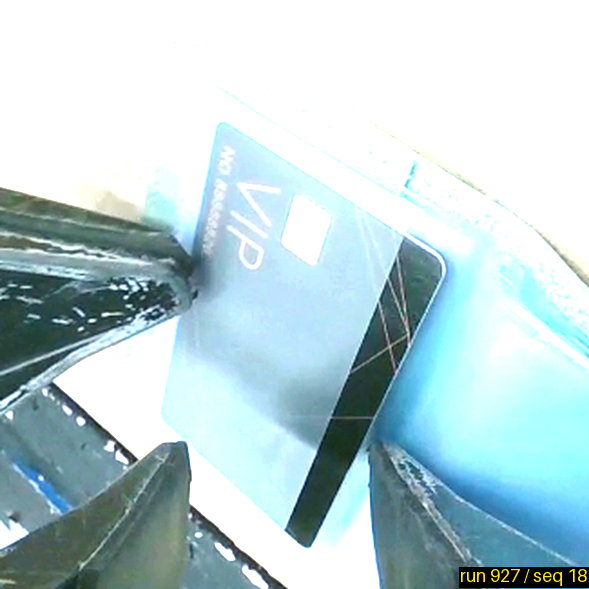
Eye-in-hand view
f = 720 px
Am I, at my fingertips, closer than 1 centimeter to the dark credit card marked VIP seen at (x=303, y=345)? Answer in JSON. {"answer": false}
